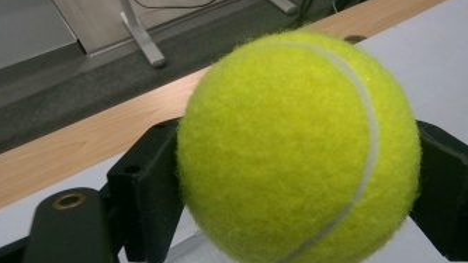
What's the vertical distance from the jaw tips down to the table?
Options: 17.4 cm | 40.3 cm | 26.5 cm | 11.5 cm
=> 17.4 cm
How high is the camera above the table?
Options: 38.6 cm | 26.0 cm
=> 26.0 cm
